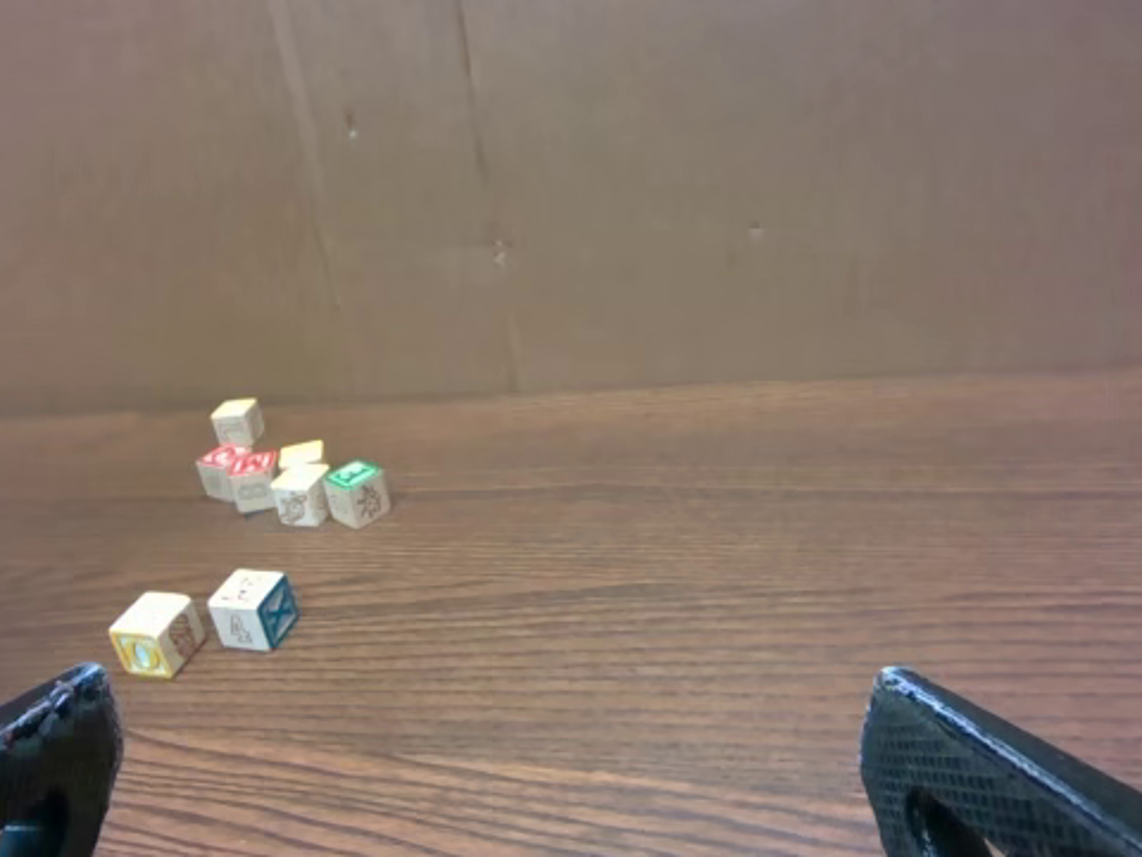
- What would you say the width of the block at 155,632 is? [cm] Write numbers in words.
- Five centimetres
- distance from camera to the block at 155,632? [cm] Write numbers in words.
- Thirty-eight centimetres
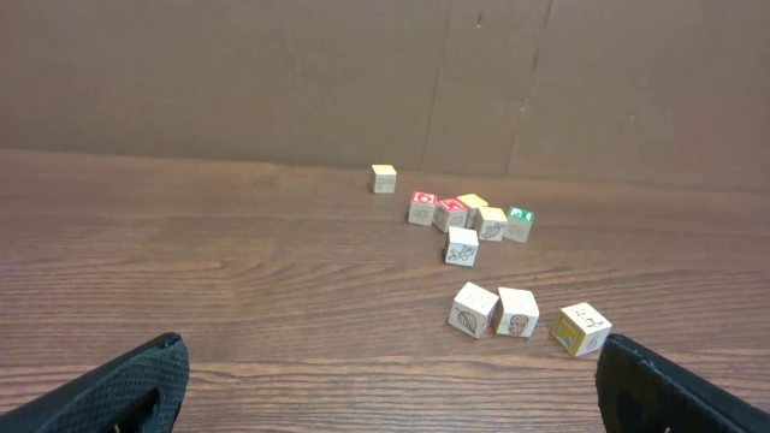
- distance from camera to the green-topped cube at 520,215? [cm] Write numbers in words.
- Forty-seven centimetres
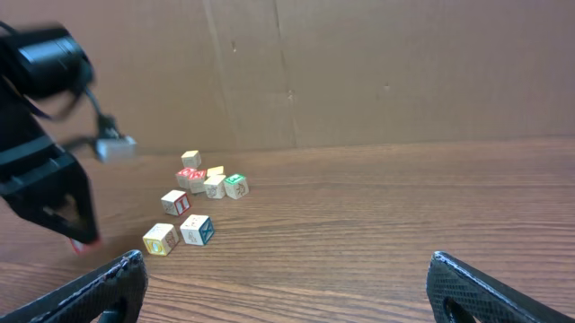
- distance from camera to the block at 196,228? [cm] Write numbers in words.
- Thirty-nine centimetres
